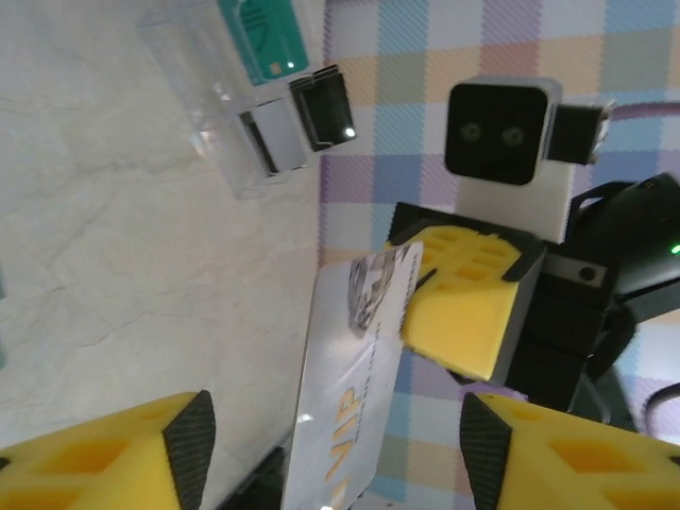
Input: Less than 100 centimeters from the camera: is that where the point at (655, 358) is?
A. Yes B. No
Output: A
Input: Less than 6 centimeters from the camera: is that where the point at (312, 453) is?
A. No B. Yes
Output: A
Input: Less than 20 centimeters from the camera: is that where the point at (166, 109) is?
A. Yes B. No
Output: B
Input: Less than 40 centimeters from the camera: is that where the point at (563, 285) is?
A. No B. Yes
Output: B
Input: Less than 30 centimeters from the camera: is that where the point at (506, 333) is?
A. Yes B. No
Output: A
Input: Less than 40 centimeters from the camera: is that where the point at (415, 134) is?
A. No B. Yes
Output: A
